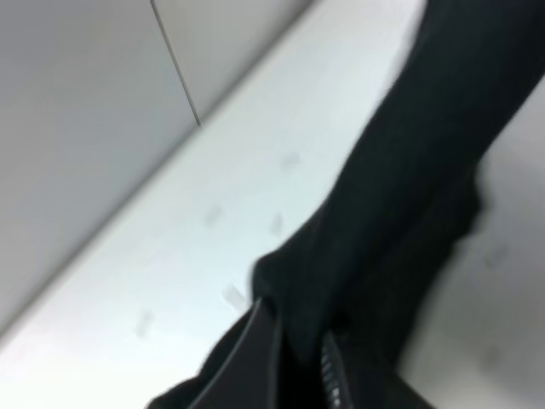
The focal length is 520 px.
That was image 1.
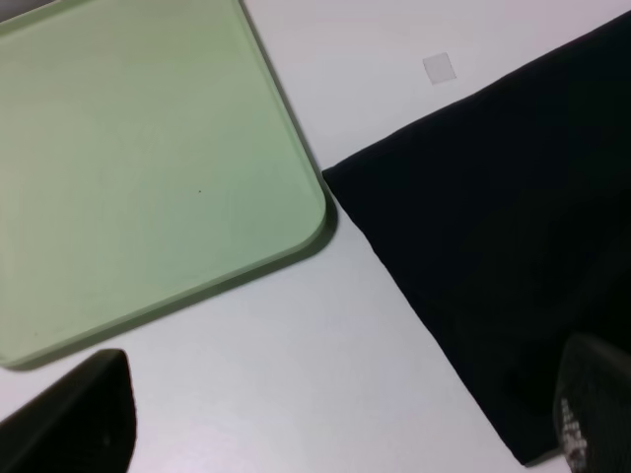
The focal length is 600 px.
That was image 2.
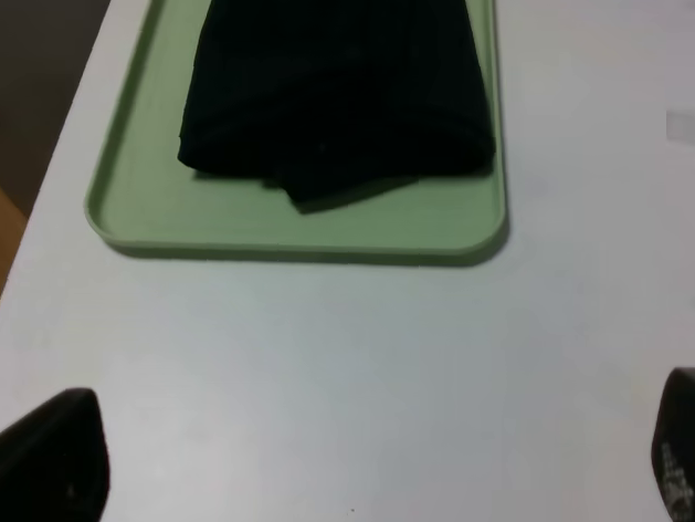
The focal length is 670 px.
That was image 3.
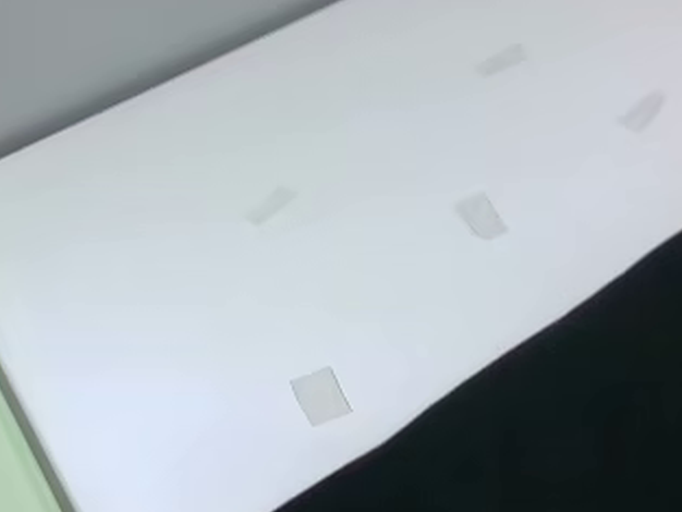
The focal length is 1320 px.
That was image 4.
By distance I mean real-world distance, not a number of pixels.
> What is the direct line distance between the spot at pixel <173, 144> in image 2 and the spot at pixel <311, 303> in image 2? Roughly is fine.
Approximately 186 mm.
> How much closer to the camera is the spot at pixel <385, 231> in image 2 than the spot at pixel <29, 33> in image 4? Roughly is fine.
318 mm.
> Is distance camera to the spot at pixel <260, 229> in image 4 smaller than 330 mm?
No.
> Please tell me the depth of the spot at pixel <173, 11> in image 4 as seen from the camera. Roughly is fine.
Approximately 763 mm.
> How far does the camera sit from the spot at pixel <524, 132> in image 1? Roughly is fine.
Approximately 676 mm.
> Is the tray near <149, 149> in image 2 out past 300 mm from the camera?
Yes.
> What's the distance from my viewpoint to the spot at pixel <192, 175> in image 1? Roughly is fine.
Approximately 747 mm.
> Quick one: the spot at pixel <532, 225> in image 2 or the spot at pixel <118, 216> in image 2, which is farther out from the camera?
The spot at pixel <118, 216> in image 2.
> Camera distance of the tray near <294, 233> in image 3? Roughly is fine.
Approximately 422 mm.
